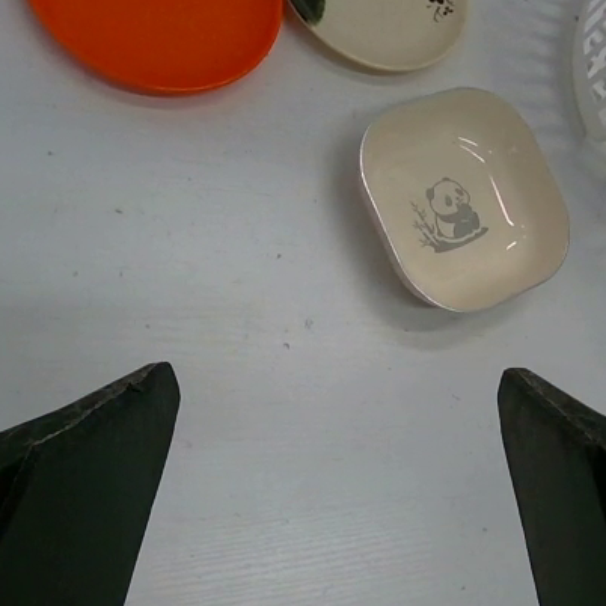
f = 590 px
**Question:** How far would the fingers have to move in a straight line to touch the beige plate at column 466, row 202?
[A] 30.4 centimeters
[B] 15.9 centimeters
[C] 58.3 centimeters
[D] 111.9 centimeters
**Answer:** [A]

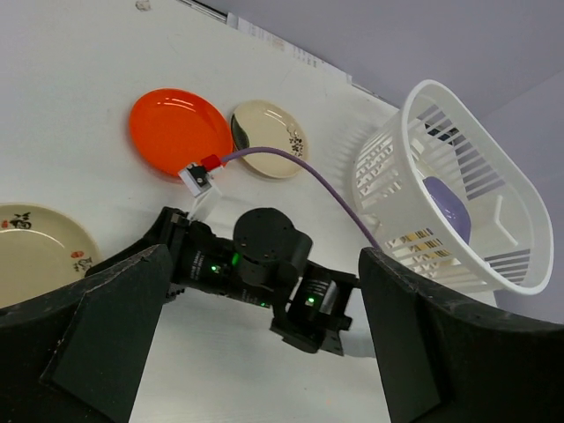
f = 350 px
**Question:** How far would the fingers have to move in a straight line to touch the beige plate at column 48, row 251?
[A] 15.5 centimeters
[B] 7.2 centimeters
[C] 33.3 centimeters
**Answer:** [C]

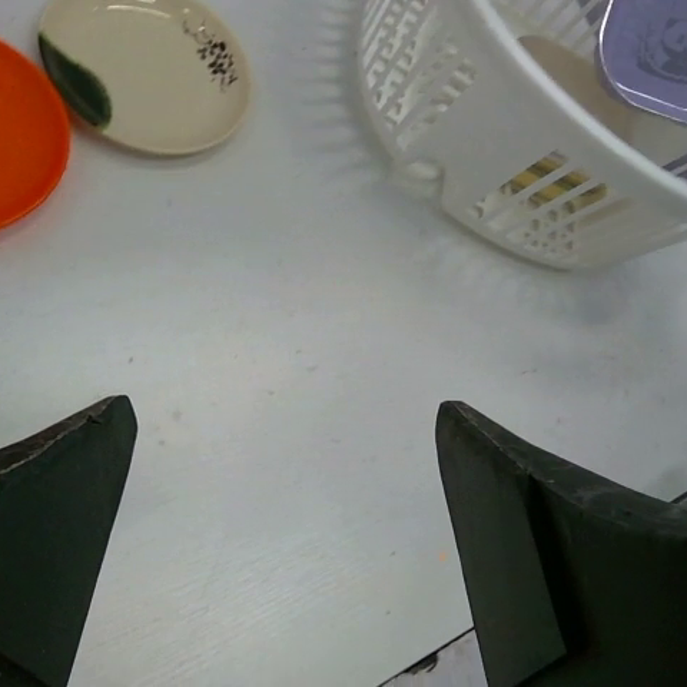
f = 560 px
**Question:** How far would the fingers have to move in a straight line to touch the plate at column 152, row 72?
[A] 7.7 centimeters
[B] 16.6 centimeters
[C] 36.1 centimeters
**Answer:** [C]

